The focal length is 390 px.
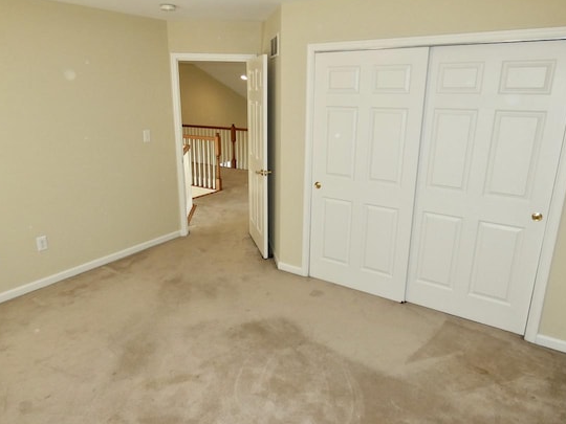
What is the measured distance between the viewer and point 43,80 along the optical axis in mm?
3059

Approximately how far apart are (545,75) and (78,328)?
3502 millimetres

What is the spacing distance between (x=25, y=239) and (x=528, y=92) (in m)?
3.85

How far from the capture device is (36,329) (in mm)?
2726

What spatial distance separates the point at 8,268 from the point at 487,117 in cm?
377

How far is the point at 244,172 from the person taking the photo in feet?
26.6

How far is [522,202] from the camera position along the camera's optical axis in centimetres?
256

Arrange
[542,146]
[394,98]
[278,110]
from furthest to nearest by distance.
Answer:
[278,110] → [394,98] → [542,146]

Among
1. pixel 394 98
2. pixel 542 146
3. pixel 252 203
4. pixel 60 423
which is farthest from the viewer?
pixel 252 203

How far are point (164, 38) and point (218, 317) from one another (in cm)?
287

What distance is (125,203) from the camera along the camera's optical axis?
3.92m

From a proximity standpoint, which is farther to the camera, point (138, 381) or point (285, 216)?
point (285, 216)

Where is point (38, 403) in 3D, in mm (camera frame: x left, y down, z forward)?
(1319, 1033, 2069)

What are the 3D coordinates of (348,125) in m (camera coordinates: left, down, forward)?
(-0.52, -0.70, 3.09)

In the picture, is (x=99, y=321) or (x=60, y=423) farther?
(x=99, y=321)

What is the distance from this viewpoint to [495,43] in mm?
2451

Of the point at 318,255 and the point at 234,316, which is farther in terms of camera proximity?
the point at 318,255

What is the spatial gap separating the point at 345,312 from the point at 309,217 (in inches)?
35.6

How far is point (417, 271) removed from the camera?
3113mm

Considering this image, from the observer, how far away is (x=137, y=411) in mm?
2031

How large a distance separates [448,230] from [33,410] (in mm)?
2842

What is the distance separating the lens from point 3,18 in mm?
2751

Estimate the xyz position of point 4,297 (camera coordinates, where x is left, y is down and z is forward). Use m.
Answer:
(2.25, 0.69, 3.08)
